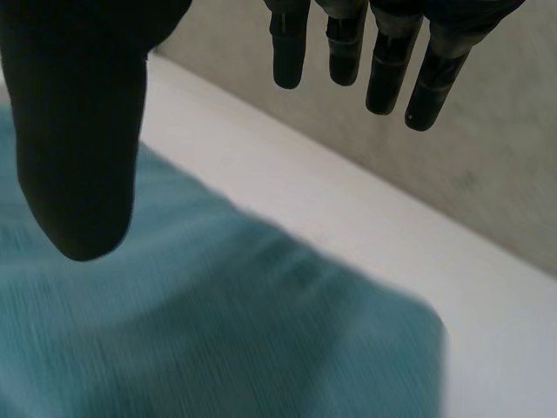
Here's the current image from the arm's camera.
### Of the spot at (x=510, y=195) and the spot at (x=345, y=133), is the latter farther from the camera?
yes

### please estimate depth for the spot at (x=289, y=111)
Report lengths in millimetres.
720

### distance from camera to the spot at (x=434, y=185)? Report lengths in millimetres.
603

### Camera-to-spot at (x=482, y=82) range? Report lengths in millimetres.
532

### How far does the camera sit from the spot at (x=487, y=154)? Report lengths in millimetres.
550

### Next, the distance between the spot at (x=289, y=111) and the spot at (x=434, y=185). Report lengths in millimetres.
322

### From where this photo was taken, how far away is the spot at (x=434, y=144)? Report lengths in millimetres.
589

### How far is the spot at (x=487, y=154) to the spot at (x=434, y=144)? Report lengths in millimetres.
82

